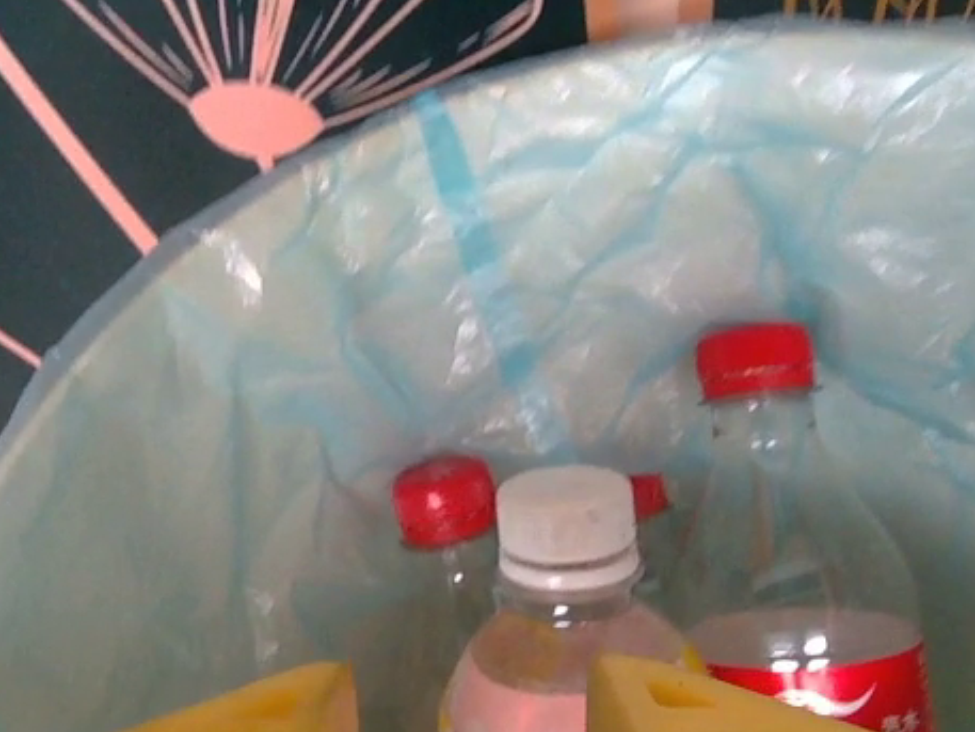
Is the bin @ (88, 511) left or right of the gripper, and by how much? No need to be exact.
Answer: Left 3 in.
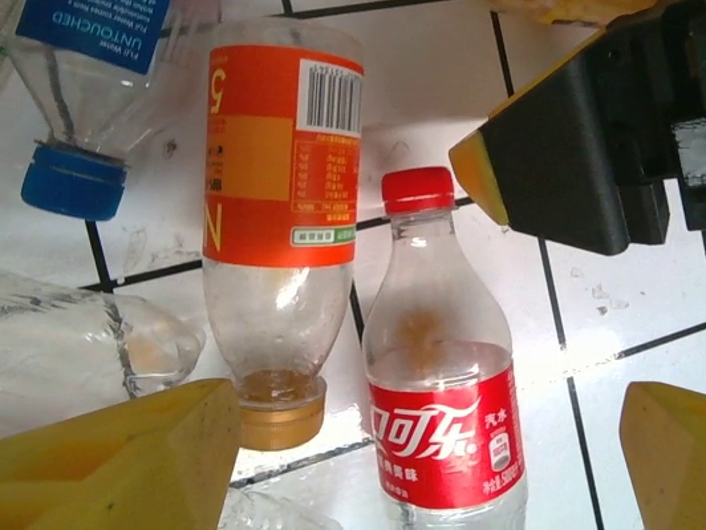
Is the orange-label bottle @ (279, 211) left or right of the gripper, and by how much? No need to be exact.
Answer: Left 2 in.
